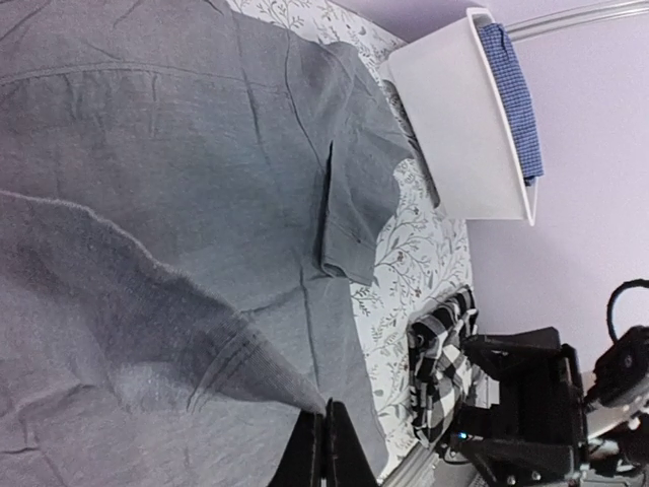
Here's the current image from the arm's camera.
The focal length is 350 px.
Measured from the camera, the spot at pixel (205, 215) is 26.7 centimeters away.
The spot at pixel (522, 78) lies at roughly 50.3 centimeters from the camera.
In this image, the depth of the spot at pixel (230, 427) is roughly 26.2 centimeters.
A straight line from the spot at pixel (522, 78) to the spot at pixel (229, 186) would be 54.7 centimeters long.
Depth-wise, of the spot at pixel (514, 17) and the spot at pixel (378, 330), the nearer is the spot at pixel (378, 330).
